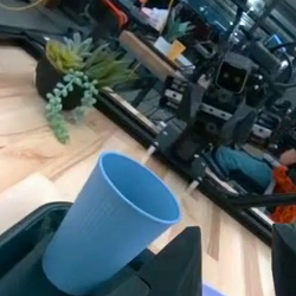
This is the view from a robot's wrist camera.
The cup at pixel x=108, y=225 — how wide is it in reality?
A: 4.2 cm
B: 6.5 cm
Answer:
B: 6.5 cm
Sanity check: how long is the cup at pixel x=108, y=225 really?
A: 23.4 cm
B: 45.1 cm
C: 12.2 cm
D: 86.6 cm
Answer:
C: 12.2 cm
